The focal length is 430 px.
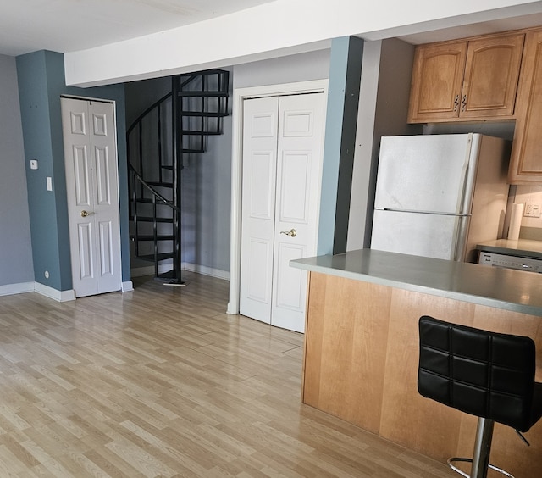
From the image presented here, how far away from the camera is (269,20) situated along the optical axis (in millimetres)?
2760

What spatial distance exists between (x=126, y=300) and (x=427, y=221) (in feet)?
11.0

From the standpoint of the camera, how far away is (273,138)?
394 cm

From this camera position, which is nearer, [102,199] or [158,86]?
[102,199]

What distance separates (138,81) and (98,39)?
1.93 m

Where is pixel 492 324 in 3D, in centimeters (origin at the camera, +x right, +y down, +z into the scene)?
(103, 39, 198)

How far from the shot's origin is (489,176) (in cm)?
321

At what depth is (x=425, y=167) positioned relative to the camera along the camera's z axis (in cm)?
320

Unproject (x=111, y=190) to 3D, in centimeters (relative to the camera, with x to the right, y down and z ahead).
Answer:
(-184, -56, 492)

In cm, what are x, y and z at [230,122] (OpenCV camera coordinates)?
(-52, -152, 555)

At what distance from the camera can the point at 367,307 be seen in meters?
2.41

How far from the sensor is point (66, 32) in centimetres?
361

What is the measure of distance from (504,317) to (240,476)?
146 centimetres

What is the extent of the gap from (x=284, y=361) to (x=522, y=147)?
2469mm

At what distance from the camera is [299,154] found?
3.79 meters

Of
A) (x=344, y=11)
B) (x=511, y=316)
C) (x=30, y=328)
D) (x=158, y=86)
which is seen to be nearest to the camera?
(x=511, y=316)

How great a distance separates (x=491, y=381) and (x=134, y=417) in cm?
198

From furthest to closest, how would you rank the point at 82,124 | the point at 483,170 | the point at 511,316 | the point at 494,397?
the point at 82,124, the point at 483,170, the point at 511,316, the point at 494,397

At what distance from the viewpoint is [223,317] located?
438 cm

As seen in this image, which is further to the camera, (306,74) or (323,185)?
(306,74)

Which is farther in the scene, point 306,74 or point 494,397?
point 306,74

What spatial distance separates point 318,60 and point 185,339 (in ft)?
8.66

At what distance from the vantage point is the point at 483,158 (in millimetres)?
3078
